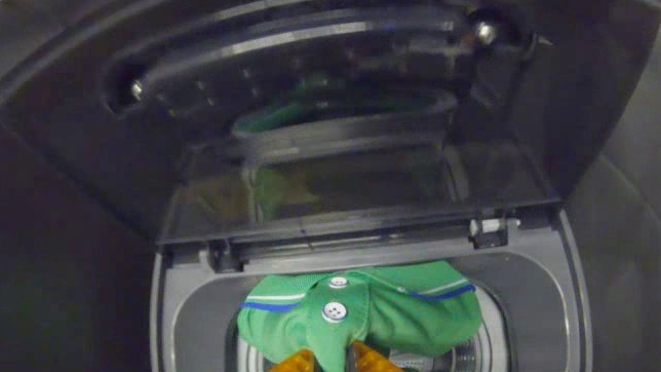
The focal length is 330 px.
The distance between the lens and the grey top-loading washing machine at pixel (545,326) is 21.7 centimetres.
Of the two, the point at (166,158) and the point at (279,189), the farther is the point at (279,189).
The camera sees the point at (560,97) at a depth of 14.2 centimetres.
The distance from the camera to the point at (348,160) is 19.0 centimetres.
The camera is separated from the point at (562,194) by 22.8 centimetres.
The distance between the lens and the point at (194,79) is 12.9 centimetres.
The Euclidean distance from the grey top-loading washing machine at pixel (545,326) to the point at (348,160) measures 23.6 centimetres.
